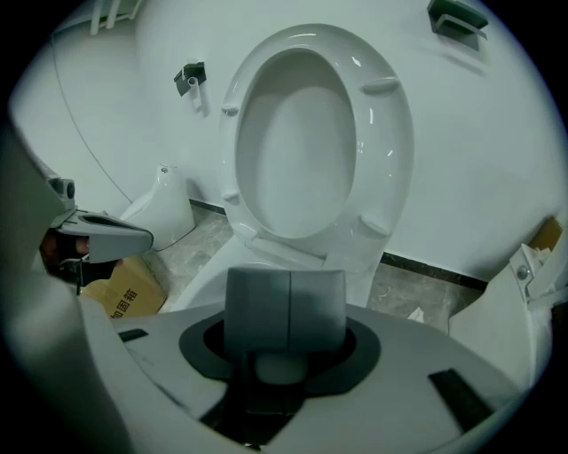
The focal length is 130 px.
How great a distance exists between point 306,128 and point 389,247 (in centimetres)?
68.4

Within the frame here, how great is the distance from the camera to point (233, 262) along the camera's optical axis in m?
0.318

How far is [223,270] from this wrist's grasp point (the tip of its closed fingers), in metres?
0.248

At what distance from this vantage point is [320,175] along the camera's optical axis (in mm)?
223

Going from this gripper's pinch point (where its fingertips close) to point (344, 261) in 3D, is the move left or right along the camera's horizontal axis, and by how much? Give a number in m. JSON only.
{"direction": "right", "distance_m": 0.118}

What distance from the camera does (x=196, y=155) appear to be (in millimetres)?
836

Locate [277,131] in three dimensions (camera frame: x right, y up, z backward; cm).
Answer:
(-1.0, 18.2, -22.3)

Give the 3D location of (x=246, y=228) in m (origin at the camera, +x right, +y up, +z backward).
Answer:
(-0.090, -0.003, -0.323)

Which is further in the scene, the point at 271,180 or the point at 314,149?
the point at 271,180

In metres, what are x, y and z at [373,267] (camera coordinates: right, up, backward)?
(0.191, -0.085, -0.245)

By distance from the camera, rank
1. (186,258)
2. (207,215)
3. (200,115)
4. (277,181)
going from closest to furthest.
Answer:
(277,181)
(200,115)
(186,258)
(207,215)

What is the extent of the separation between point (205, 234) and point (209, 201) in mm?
353

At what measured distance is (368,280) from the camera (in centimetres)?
24.0

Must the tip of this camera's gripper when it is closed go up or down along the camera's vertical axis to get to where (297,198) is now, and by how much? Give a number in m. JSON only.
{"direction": "up", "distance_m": 0.112}

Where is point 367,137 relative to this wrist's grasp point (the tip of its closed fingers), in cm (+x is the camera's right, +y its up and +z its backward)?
(10.7, 15.8, -1.8)

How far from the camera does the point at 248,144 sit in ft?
0.749

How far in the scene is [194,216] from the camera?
4.043 ft

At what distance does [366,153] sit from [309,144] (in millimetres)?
111

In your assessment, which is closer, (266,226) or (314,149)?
(314,149)

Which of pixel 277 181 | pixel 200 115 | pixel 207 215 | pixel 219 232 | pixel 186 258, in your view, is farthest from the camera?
pixel 207 215

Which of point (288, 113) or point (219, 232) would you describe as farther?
point (219, 232)

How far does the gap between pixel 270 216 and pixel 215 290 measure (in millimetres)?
231

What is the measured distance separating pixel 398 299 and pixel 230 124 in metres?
0.899

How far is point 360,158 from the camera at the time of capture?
13.7 centimetres

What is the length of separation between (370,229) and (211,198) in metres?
1.243

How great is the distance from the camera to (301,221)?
0.274 meters

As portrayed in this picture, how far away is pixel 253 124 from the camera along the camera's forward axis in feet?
0.691
